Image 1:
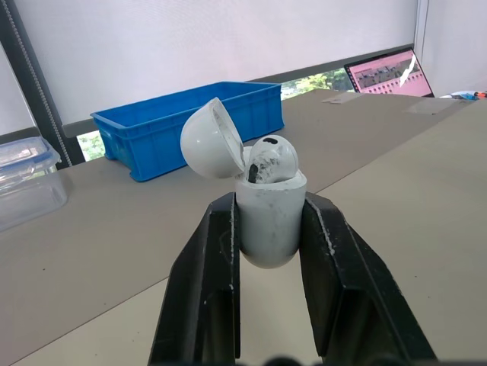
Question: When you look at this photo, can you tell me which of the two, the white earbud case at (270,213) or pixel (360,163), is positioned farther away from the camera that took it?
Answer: pixel (360,163)

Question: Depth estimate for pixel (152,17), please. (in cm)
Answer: 70.3 centimeters

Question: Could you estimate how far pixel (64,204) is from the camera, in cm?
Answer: 43.1 centimeters

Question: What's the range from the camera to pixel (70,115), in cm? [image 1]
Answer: 64.1 centimeters

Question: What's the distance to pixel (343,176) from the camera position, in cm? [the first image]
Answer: 36.2 centimeters

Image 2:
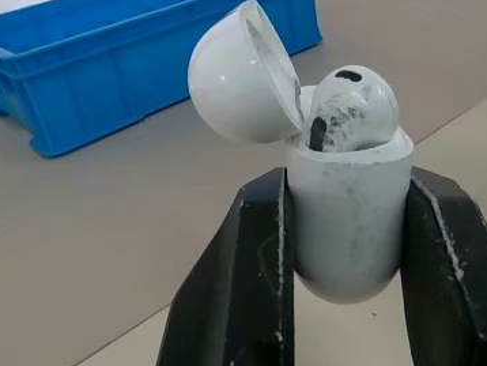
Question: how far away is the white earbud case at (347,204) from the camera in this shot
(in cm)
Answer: 7.7 centimeters

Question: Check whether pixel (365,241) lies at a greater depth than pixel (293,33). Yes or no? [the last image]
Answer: no

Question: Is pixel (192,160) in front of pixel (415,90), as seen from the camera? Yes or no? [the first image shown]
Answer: yes

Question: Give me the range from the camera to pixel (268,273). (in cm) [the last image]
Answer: 6.6 centimeters

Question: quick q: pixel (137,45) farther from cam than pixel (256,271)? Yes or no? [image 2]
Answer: yes

